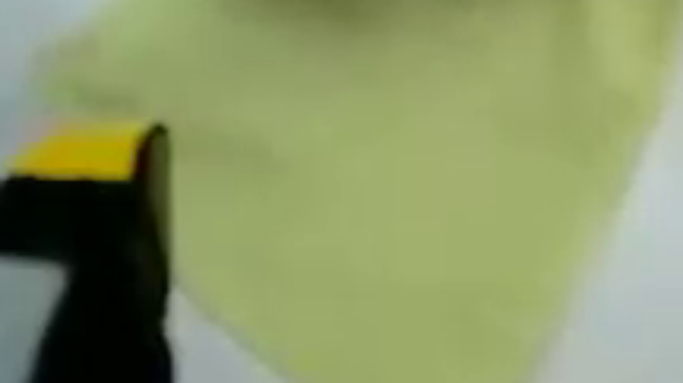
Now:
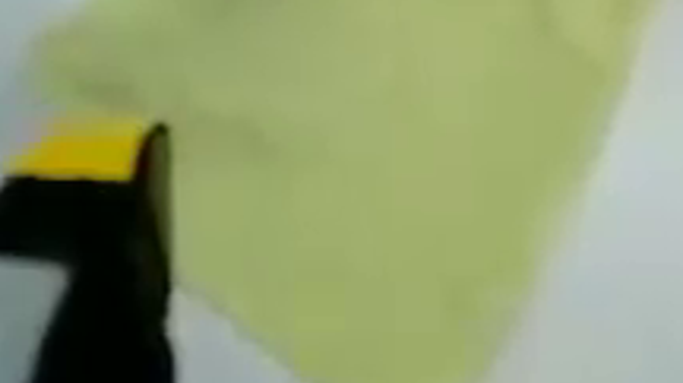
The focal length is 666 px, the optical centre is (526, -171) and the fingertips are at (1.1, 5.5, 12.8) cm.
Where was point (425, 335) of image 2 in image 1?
[444, 364]
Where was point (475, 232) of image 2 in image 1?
[498, 263]
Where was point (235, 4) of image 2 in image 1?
[249, 21]
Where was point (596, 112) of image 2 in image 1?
[626, 146]
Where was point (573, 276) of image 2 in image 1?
[601, 307]
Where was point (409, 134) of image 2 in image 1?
[429, 162]
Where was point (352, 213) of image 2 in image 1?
[366, 238]
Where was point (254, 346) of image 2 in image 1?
[260, 364]
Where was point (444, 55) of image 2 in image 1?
[469, 84]
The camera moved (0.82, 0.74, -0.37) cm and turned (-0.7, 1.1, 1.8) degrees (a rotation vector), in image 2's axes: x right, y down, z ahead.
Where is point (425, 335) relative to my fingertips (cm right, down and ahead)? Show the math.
Same point in image 1: (444, 364)
Lens distortion: too large to triangulate
Depth by eye ~ 14.3 cm
Right of the camera ~ -2.8 cm
Down from the camera ~ 13.9 cm
From the fingertips = (right, down, depth) - fingertips = (-2.8, 13.9, 14.3) - (1.1, 5.5, 12.8) = (-3.9, 8.4, 1.5) cm
Between the fingers? no
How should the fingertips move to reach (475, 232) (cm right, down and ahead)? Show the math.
Same point in image 1: (498, 263)
Lens distortion: too large to triangulate
Depth by eye ~ 16.8 cm
Right of the camera ~ -1.5 cm
Down from the camera ~ 11.7 cm
From the fingertips = (right, down, depth) - fingertips = (-1.5, 11.7, 16.8) - (1.1, 5.5, 12.8) = (-2.6, 6.2, 4.0) cm
Between the fingers? no
